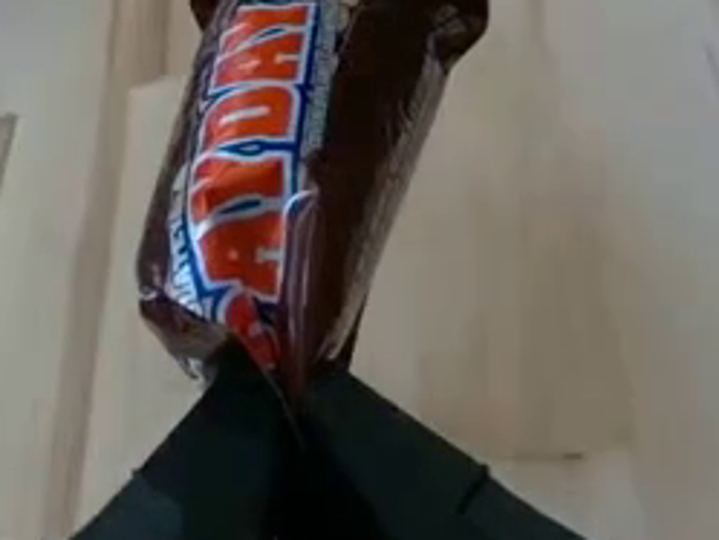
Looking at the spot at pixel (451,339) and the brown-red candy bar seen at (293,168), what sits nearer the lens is the brown-red candy bar seen at (293,168).
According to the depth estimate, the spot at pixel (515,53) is 28.1 centimeters from the camera.
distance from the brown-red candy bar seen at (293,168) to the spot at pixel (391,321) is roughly 13.6 centimeters
